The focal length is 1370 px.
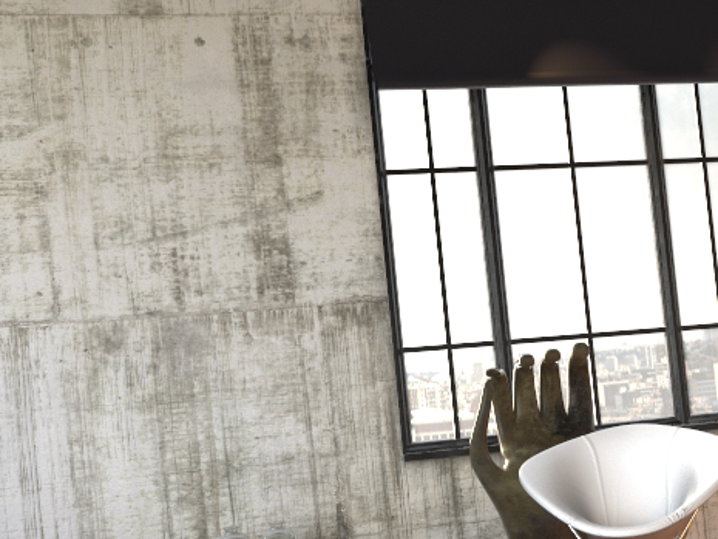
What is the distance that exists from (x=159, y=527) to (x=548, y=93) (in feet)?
11.3

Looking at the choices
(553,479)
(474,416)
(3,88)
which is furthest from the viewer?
(474,416)

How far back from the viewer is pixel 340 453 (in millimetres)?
7583

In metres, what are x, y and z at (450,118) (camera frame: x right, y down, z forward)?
(0.54, -0.89, 8.12)

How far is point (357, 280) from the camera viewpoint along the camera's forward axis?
774 centimetres

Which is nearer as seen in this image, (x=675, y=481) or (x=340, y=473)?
(x=675, y=481)

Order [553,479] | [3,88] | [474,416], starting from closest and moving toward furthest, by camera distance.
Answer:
[553,479] < [3,88] < [474,416]

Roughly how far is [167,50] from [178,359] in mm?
1702

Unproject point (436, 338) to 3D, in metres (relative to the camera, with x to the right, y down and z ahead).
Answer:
(0.45, 0.40, 7.92)

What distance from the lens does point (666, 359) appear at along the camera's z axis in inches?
324

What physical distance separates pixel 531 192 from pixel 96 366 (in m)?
2.75

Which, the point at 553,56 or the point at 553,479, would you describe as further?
the point at 553,56

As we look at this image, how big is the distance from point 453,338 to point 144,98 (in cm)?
220

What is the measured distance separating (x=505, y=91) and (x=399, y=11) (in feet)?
2.63

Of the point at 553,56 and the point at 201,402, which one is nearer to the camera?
the point at 201,402

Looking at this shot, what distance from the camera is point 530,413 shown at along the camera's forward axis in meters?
7.42

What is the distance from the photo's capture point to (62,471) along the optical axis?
7224 mm

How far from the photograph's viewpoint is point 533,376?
293 inches

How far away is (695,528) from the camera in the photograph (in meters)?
8.02

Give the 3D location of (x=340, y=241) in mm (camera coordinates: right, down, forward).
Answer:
(-102, -154, 7752)

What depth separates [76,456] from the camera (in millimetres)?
7253

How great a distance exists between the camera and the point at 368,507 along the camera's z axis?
7.58 meters

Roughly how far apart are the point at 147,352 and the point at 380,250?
143 centimetres
